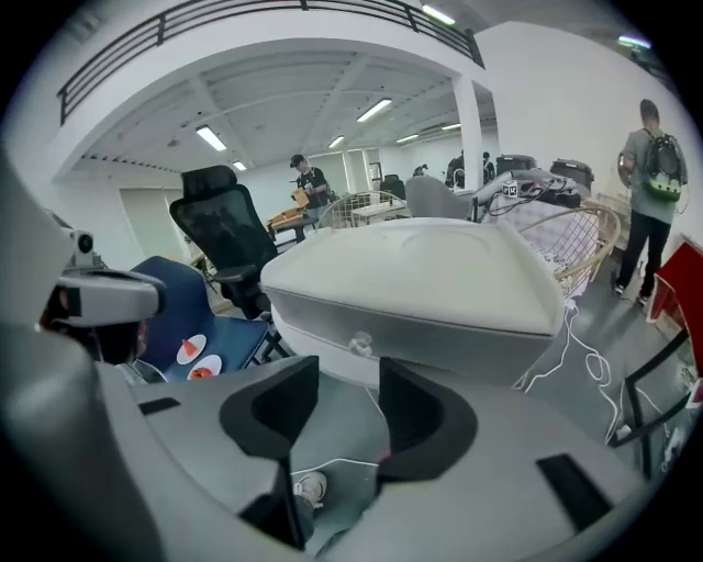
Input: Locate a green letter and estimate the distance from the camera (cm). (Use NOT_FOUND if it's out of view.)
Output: NOT_FOUND
Input: The box at (439, 274) further away than point (462, 195)? (yes/no)
(Use NOT_FOUND if it's out of view.)
Output: no
Input: What distance is point (253, 180) from the camera at? Round it.
Output: 483 cm
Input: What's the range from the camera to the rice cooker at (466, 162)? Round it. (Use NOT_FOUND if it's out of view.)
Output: NOT_FOUND
